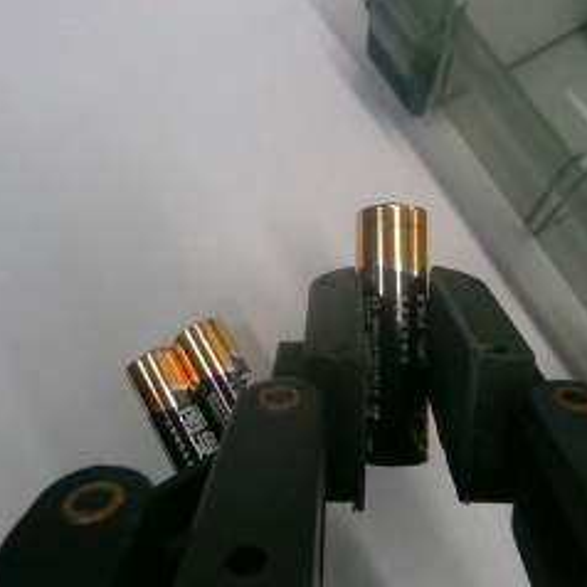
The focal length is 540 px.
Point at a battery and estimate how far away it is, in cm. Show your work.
Pixel: (390, 223)
Edges: (390, 203), (400, 464)
Span in the image = sqrt((400 - 390)^2 + (464 - 203)^2) = 261 px
Physical span ≈ 5.0 cm
Depth = focal length * physical span / span in the image = 540 * 5.0 / 261 = 10.3 cm
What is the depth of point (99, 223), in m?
0.16
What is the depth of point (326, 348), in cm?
8.1
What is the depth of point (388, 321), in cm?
10.1
